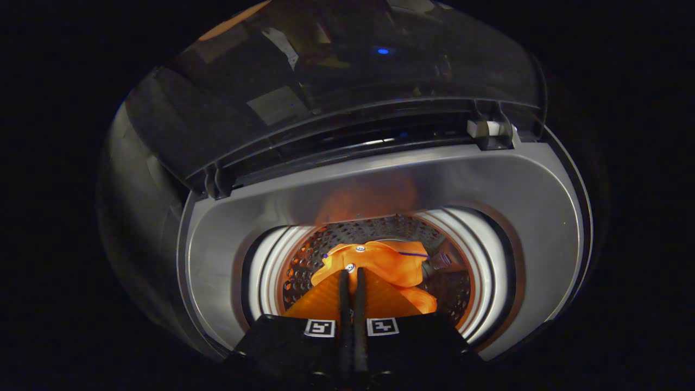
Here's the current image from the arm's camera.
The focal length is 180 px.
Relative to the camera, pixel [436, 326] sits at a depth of 50 mm.
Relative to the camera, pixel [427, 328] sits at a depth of 49 mm.
